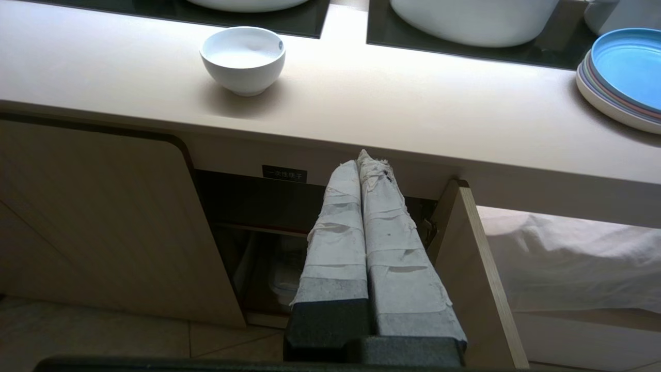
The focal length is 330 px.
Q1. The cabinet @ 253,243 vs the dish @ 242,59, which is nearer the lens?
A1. the dish

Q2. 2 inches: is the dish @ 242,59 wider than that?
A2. yes

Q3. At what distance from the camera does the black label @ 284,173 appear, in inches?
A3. 19.5 inches

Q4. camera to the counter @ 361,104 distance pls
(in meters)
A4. 0.483 meters

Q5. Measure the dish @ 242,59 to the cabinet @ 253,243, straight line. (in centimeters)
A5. 70.9 centimeters

